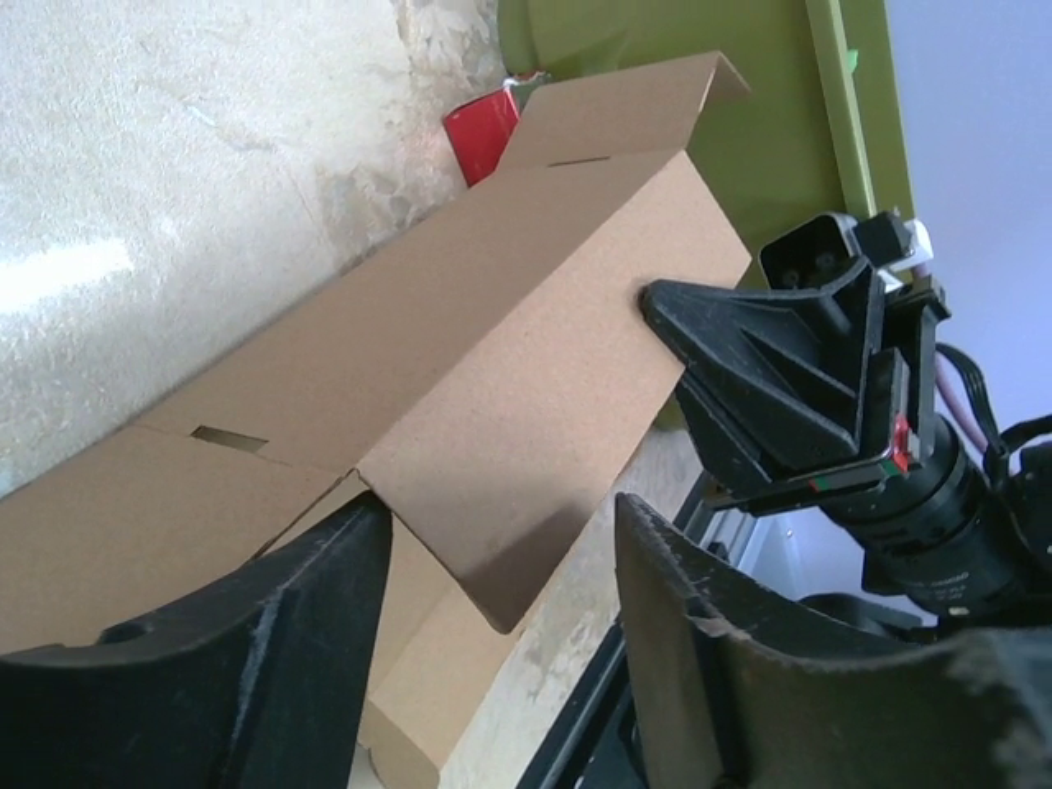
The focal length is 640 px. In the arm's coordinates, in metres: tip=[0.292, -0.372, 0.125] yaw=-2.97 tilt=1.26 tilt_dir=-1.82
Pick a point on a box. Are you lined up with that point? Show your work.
Box: pixel (484, 373)
Going straight down, the gripper lands at: (501, 505)
Gap right in the picture ≈ -0.005 m
Gap up in the picture ≈ 0.030 m
Picture right, in the arm's axes = (cos(yaw), sin(yaw)) = (cos(-2.97), sin(-2.97)) = (-0.985, -0.171)
Picture up, in the arm's axes = (-sin(yaw), cos(yaw)) = (0.171, -0.985)
Move = gap right × picture right + gap up × picture up = -0.005 × (-0.985, -0.171) + 0.030 × (0.171, -0.985) = (0.010, -0.029) m
Goal = tip + move = (0.292, -0.372) + (0.010, -0.029) = (0.302, -0.401) m
Length of the move = √(0.010² + (-0.029)²) = 0.031 m
Lined up (within 0.02 m)? 0.031 ≥ 0.02, so no
